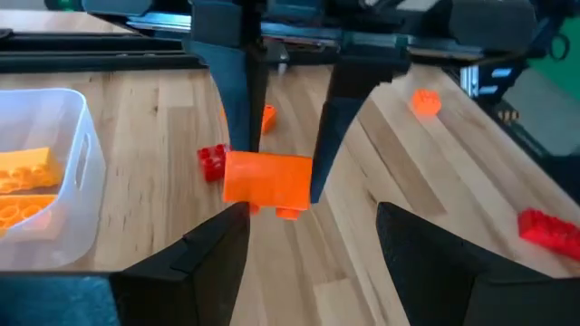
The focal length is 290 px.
If the robot finishes with the orange block located at (266, 177) and moves on to the orange-red block located at (426, 100), is its sideways motion in the image to the right or left?

right

Pulling the orange-red block located at (426, 100) to centre it in the picture: is the trailing edge its left or right side?

right

Does the orange-red block located at (426, 100) fall short of being as far from the camera as the orange block located at (266, 177)?

no

If a depth image from this camera shows near things brighter, would the orange-red block located at (426, 100) appear brighter than the orange block located at (266, 177)?

no

